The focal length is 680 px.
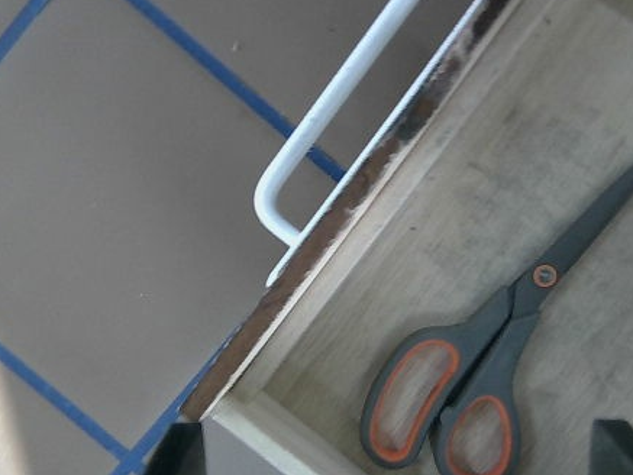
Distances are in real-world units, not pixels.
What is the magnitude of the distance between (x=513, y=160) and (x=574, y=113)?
0.034 metres

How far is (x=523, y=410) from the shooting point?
306 mm

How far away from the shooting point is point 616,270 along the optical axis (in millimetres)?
301

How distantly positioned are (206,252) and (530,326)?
21.6 cm

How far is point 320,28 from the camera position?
424mm

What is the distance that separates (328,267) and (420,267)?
43mm

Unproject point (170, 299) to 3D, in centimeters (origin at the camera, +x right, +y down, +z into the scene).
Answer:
(-9.4, 4.0, 43.8)

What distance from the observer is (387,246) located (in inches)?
12.37

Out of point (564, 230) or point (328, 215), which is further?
point (564, 230)

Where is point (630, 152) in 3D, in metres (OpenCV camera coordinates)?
(0.142, -0.038, 0.300)

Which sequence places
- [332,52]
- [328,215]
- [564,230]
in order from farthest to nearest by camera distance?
[332,52]
[564,230]
[328,215]

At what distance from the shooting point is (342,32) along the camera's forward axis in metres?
0.424

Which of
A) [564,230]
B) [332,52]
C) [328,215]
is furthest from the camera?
[332,52]

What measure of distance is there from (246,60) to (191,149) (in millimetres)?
66

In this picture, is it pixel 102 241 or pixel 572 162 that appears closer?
pixel 572 162

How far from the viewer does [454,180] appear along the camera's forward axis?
311mm

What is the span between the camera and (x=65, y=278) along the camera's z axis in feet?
1.448

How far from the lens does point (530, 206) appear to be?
0.306 meters

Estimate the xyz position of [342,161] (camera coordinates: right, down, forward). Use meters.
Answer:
(0.017, -0.048, 0.427)

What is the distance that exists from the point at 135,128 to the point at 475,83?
0.738 feet

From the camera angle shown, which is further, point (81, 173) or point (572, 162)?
point (81, 173)

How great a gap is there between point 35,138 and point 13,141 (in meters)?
0.014

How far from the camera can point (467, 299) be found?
1.015 ft
